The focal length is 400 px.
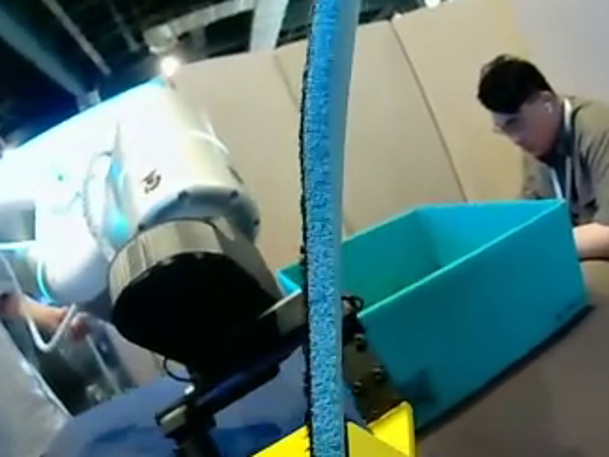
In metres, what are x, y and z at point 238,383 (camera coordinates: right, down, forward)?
(-0.038, 0.085, 0.205)

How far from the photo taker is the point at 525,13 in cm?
136.1

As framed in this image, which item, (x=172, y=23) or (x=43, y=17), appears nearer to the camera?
(x=43, y=17)

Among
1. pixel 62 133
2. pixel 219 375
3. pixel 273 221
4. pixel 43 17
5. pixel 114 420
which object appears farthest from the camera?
pixel 43 17

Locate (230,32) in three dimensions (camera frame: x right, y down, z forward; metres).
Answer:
(-1.119, -2.936, 5.280)

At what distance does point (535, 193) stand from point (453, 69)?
4.852ft

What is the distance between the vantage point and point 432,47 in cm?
228.0

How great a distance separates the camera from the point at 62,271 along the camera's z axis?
29.8 cm

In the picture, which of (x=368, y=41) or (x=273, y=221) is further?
(x=368, y=41)

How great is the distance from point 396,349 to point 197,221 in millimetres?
225

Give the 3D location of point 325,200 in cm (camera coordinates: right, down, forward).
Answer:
(0.4, -0.5, 7.0)

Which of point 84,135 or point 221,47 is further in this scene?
point 221,47

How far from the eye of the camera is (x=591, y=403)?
9.84 inches

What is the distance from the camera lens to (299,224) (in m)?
2.137

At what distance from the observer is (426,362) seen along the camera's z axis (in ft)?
1.099

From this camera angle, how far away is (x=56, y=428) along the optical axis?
29.26 inches

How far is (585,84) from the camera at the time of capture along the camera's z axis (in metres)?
1.232

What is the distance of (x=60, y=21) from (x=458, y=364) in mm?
5588

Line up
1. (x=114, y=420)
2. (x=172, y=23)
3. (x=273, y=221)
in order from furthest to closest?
1. (x=172, y=23)
2. (x=273, y=221)
3. (x=114, y=420)

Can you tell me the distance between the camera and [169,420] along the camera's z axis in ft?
0.646

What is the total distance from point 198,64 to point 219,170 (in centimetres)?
194.6

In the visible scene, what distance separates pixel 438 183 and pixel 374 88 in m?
0.717

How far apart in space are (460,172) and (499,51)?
91.1 cm
